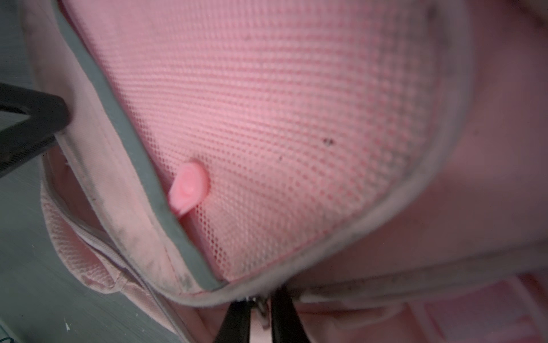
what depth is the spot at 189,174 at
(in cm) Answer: 6.9
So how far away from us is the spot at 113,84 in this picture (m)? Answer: 0.088
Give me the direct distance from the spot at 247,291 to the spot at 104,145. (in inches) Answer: 3.7
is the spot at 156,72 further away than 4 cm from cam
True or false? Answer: True.
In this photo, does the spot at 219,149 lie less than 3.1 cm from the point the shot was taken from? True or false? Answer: False.
